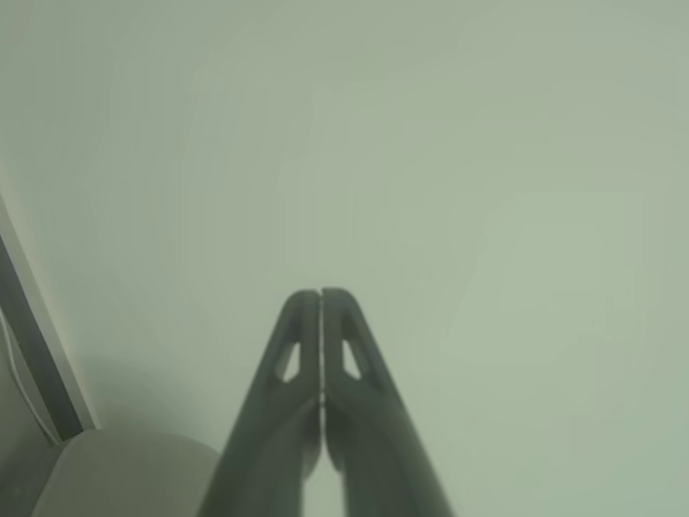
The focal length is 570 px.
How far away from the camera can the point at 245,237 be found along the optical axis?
2.378 feet

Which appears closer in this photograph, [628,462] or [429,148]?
[429,148]

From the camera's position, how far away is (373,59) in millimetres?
607

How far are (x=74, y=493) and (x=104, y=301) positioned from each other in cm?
25.5

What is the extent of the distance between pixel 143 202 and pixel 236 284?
0.161 metres

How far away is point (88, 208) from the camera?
712 mm

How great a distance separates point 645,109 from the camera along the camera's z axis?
628 mm

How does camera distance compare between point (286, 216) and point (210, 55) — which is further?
point (286, 216)

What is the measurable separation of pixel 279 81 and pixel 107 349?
486mm

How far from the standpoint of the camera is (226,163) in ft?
2.208

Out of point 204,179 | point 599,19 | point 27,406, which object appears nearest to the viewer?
point 599,19

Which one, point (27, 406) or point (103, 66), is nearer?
point (103, 66)

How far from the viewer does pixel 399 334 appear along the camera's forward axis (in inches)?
31.33

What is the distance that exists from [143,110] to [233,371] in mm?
401

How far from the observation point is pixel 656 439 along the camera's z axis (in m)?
0.874

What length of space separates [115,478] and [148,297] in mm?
240

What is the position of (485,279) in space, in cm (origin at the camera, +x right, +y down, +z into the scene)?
(18.7, 2.8, 74.6)

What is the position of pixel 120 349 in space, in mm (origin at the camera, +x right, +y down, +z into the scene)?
(-334, 136, 834)

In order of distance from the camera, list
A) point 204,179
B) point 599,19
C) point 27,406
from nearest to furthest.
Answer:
1. point 599,19
2. point 204,179
3. point 27,406

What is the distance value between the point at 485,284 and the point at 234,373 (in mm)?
391

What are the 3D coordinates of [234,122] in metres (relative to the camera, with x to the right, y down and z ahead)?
(-0.125, -0.157, 0.646)

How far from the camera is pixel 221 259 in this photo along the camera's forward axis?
74.3 centimetres

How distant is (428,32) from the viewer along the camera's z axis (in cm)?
59.2
